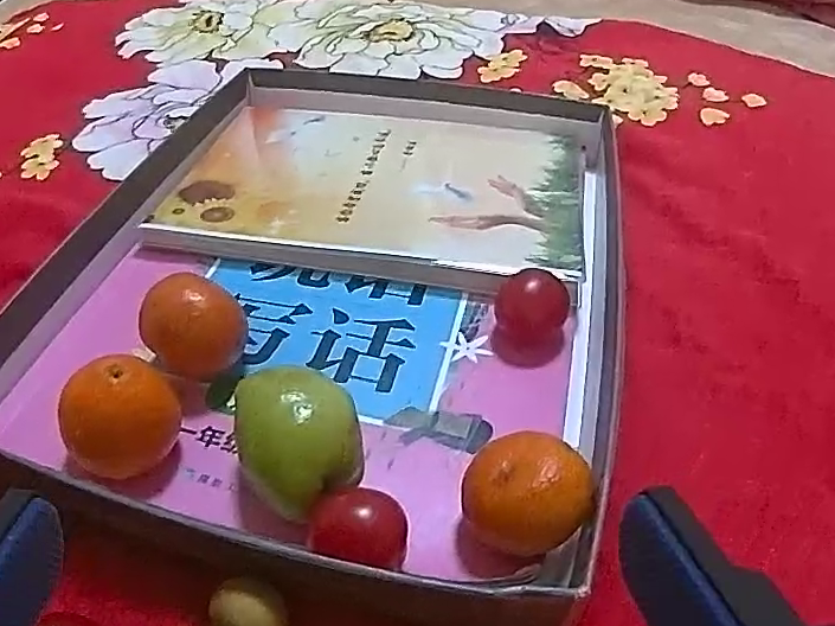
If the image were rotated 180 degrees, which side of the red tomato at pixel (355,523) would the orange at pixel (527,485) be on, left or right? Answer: Left.
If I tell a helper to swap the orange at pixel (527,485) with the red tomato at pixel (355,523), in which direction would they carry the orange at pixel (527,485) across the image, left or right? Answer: Left.
